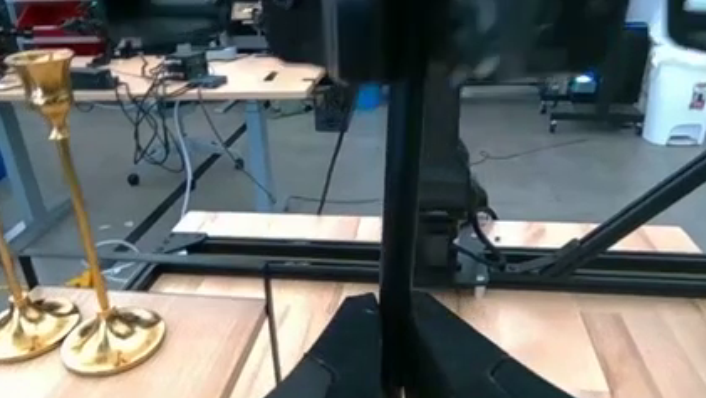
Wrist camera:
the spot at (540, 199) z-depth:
282.1 centimetres
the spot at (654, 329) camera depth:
59.1 centimetres
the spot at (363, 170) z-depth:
323.0 centimetres
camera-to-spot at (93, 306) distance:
40.1 centimetres
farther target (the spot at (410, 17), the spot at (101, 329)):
The spot at (101, 329)
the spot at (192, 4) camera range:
15.2 centimetres
